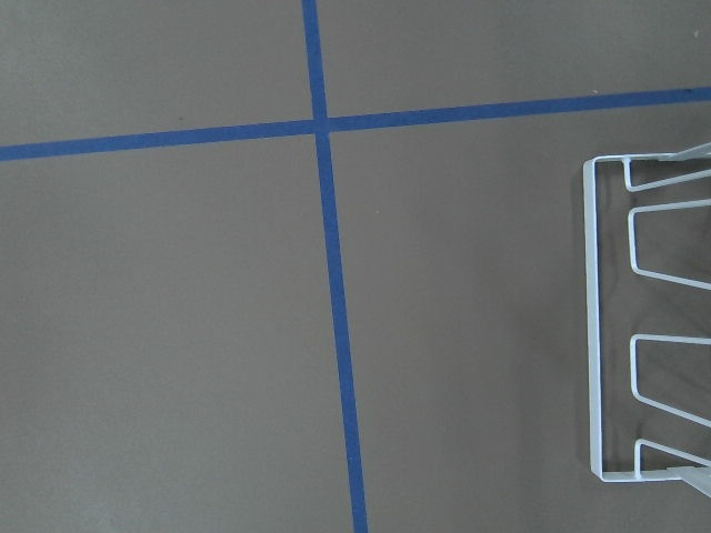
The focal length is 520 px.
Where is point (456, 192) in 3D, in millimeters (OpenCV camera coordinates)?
(72, -55, 371)

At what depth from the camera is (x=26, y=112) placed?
0.364 meters

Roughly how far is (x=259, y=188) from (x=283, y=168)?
23mm

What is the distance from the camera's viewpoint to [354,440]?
0.376 m

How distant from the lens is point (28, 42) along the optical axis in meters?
0.362

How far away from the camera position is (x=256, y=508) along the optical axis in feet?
1.235

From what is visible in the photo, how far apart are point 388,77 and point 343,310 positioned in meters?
0.170

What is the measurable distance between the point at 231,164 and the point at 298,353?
14.4 cm

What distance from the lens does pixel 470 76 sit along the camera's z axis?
14.52 inches

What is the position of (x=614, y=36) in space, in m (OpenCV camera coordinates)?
(0.187, -0.168, 0.370)

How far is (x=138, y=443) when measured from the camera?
0.374 m

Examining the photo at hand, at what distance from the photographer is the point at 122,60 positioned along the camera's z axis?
36.4cm

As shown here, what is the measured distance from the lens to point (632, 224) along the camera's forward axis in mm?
371

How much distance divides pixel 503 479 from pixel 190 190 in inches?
12.17

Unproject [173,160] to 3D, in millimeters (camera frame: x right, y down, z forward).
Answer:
(-129, -77, 367)

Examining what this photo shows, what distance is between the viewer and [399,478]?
377 millimetres

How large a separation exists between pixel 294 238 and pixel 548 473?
253mm

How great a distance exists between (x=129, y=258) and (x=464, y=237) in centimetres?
24.1
